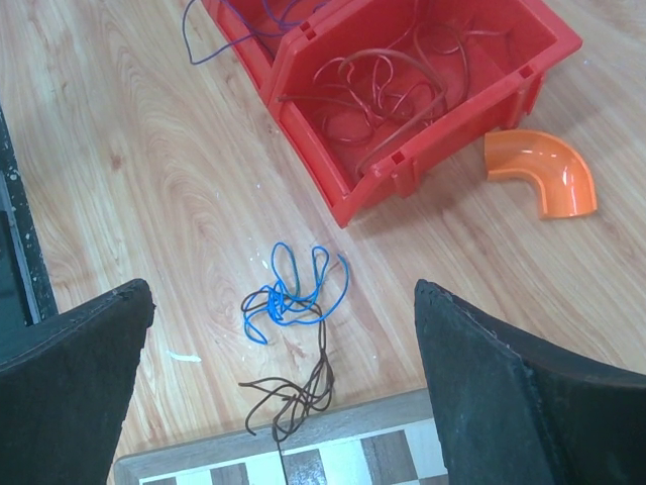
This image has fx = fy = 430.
Input: I'd like the distance from the camera to the point at (x=496, y=110).
(a) 29.3 cm
(b) 10.3 cm
(c) 17.4 cm
(d) 49.3 cm
Output: a
Input: Check whether the point at (x=626, y=300) lies at a greater depth than the point at (x=265, y=366).
(a) No
(b) Yes
Output: a
Input: Depth check: is the point at (x=149, y=158) in front of the point at (x=383, y=417) from the camera's point of view?
(a) Yes
(b) No
Output: b
Input: Give me the range from the camera to the point at (x=496, y=308).
(a) 31.4 cm
(b) 44.0 cm
Output: a
Input: How far is the point at (x=229, y=390) from me, looking through this camera?
(a) 4.9 cm
(b) 35.0 cm
(c) 18.1 cm
(d) 9.4 cm
Output: b
Input: What is the true 3D distance from the point at (x=229, y=390) to the point at (x=383, y=417)?
(a) 7.1 cm
(b) 23.5 cm
(c) 13.0 cm
Output: c
